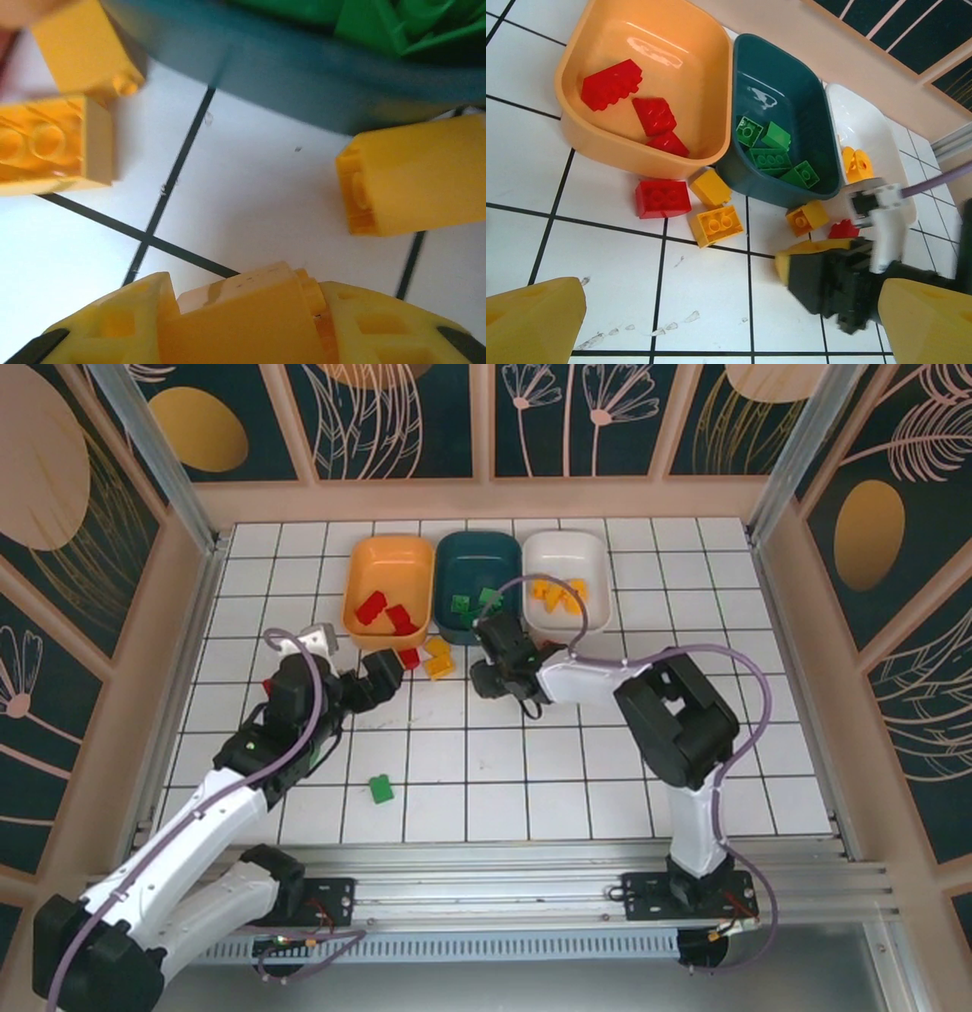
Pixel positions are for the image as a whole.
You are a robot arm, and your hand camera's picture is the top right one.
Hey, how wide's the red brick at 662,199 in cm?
5.2 centimeters

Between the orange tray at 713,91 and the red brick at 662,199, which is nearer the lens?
The red brick

